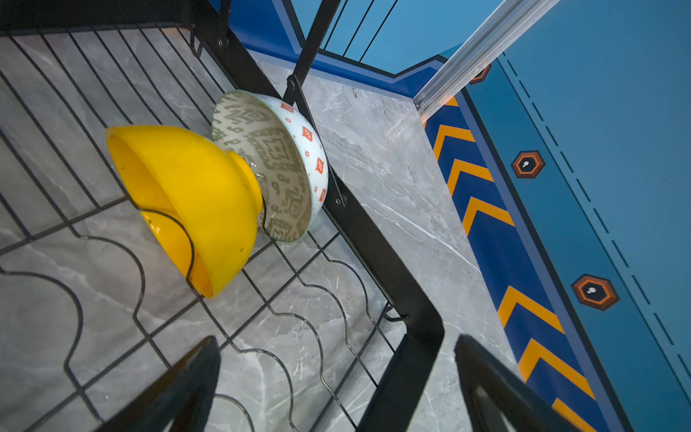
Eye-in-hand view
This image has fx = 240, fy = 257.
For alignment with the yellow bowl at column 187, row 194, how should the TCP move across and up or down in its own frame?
left by 77 mm and up by 40 mm
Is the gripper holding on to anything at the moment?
No, nothing.
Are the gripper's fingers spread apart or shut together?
Open, spread apart.
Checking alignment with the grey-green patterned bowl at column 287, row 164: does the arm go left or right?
left
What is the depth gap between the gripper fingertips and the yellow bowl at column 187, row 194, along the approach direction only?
49 mm
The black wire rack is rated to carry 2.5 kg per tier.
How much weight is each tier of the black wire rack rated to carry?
Each tier of the rack is rated to carry 2.5 kg.
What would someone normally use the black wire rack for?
It is normally used to hold dishes such as bowls and plates while they dry or are stored.
